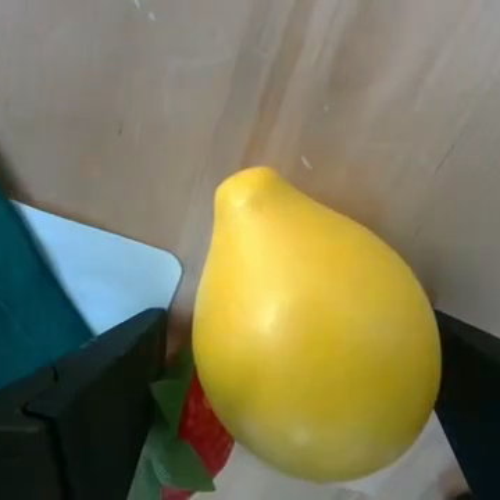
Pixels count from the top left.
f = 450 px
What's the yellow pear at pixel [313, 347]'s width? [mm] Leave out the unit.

50

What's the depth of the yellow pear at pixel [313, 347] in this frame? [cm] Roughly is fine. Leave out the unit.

7

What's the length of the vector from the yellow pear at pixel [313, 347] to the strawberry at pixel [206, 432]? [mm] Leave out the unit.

44

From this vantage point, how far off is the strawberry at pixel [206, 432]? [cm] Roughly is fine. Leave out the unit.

10

